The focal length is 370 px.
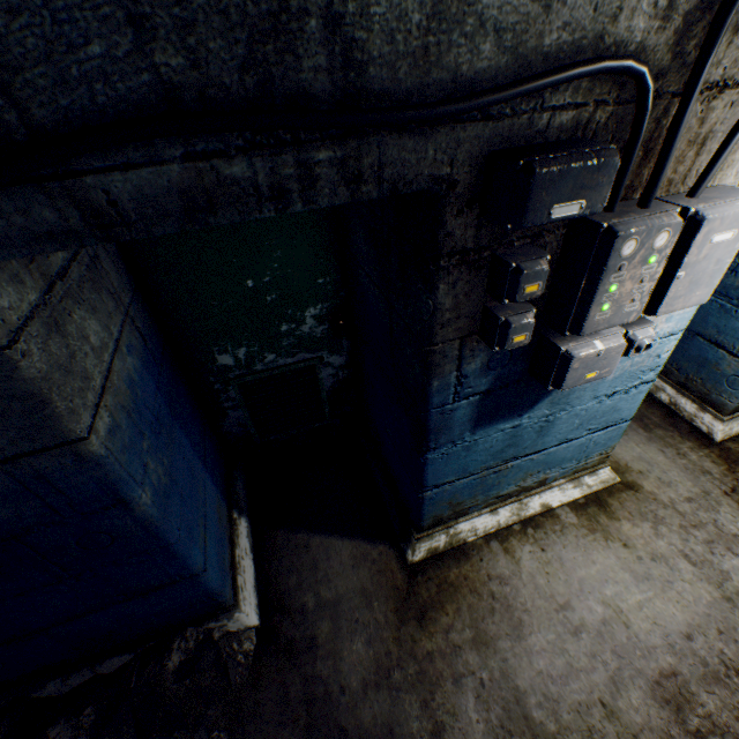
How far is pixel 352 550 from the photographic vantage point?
236cm

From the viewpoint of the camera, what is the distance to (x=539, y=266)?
1.10 meters

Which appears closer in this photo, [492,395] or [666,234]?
[666,234]

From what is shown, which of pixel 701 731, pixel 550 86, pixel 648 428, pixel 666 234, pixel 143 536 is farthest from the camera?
pixel 648 428

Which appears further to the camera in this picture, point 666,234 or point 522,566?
point 522,566

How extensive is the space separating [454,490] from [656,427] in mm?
2026

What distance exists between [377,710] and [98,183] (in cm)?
234

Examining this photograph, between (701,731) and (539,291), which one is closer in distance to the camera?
(539,291)

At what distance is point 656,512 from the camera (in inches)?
95.6

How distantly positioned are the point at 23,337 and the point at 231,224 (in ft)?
3.67

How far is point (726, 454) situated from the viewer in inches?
107

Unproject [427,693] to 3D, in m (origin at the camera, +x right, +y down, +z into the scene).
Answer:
(0.29, 1.59, 1.82)

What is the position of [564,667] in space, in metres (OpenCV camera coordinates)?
(0.98, 1.50, 1.86)

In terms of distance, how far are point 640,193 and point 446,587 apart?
213 centimetres

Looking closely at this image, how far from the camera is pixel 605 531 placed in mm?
2352

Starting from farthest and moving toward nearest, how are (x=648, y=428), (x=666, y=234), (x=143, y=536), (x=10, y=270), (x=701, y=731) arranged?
1. (x=648, y=428)
2. (x=701, y=731)
3. (x=143, y=536)
4. (x=666, y=234)
5. (x=10, y=270)

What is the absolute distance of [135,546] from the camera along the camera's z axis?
1.46 m

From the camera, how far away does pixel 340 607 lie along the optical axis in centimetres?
212

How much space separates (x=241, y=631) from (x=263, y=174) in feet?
7.49

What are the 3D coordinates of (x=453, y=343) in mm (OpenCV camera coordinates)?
(306, -95, 1353)

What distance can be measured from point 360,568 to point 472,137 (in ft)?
7.46

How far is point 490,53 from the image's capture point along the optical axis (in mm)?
796

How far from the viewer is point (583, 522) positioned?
2.40m
